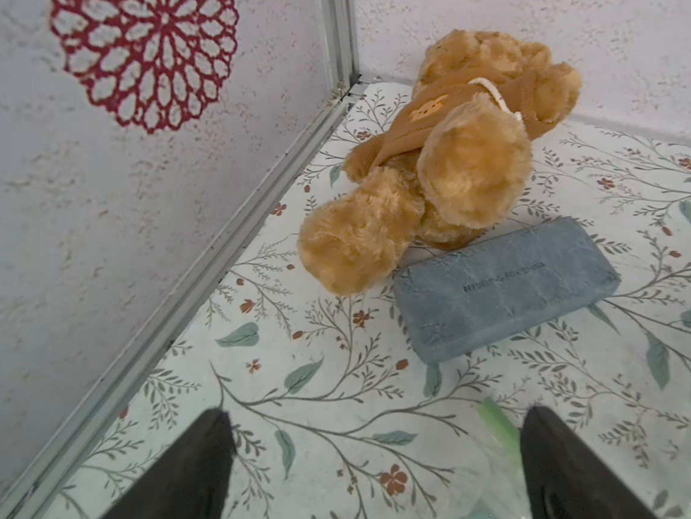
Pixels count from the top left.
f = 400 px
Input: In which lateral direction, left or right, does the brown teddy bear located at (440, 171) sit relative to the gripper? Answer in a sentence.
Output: Relative to my fingers, the brown teddy bear located at (440, 171) is on my right.
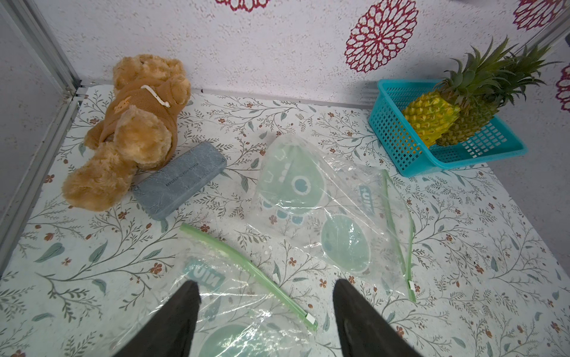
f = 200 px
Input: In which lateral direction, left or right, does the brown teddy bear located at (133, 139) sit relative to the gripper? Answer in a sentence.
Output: Relative to my fingers, the brown teddy bear located at (133, 139) is on my left.
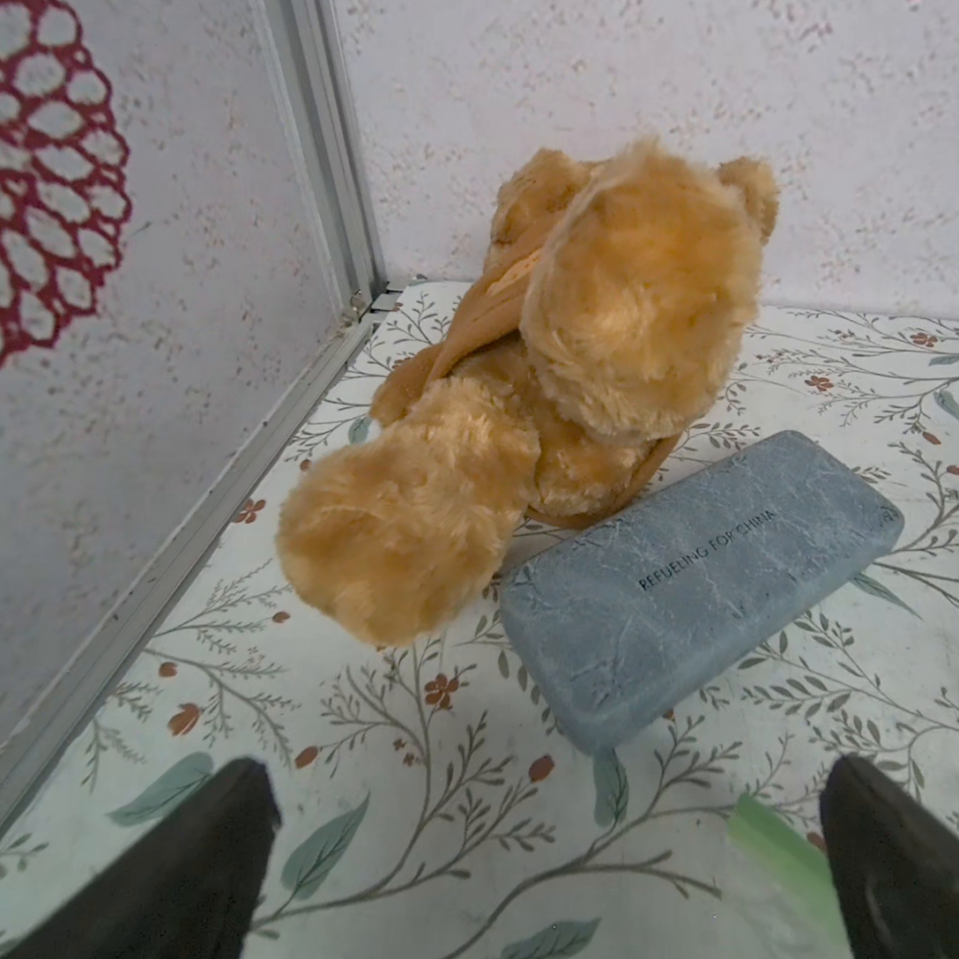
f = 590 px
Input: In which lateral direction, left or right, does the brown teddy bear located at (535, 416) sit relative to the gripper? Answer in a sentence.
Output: Relative to my fingers, the brown teddy bear located at (535, 416) is on my left.
